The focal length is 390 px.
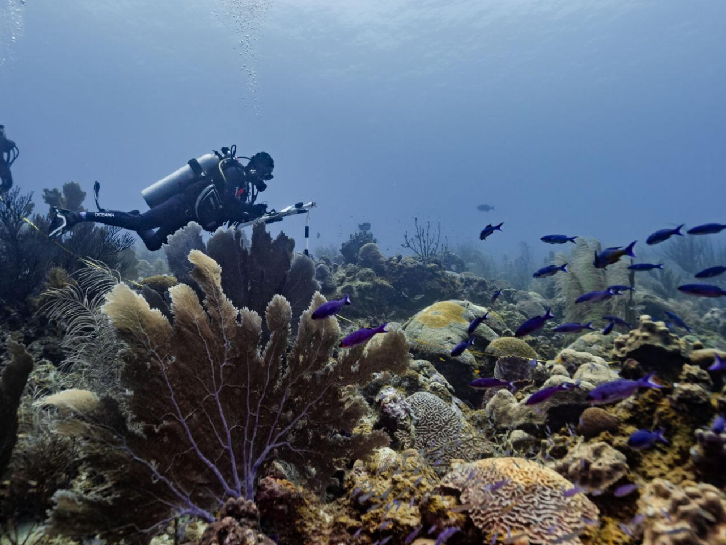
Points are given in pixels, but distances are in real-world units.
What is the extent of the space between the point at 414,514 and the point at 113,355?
3.20 metres

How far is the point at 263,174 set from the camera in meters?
8.94

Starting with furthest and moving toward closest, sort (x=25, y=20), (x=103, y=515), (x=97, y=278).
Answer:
(x=25, y=20) > (x=97, y=278) > (x=103, y=515)

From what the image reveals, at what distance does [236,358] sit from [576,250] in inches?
333

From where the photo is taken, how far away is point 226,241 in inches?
208

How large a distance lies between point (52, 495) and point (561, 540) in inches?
134

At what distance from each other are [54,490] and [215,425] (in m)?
1.40

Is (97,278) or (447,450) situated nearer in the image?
(447,450)

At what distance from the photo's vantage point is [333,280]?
1085 centimetres

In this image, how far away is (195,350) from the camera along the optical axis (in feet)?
9.12

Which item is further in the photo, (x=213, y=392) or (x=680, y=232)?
(x=680, y=232)

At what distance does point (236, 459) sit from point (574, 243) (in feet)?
26.6

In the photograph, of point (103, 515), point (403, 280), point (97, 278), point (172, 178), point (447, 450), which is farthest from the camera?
point (403, 280)

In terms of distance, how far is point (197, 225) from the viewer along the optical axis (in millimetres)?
6059

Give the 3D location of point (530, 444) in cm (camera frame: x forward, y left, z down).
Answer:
(407, -148, 157)

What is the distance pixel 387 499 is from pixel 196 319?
5.89ft

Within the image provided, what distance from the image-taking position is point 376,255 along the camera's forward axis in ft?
45.9

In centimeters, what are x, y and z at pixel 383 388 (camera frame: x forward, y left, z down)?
(485, -18, 134)

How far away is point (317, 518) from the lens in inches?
112

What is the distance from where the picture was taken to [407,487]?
9.46 feet

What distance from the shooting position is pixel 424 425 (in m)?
4.23

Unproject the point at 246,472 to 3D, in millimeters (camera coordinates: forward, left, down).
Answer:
(2883, 879, 1440)

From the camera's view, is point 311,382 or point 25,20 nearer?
point 311,382
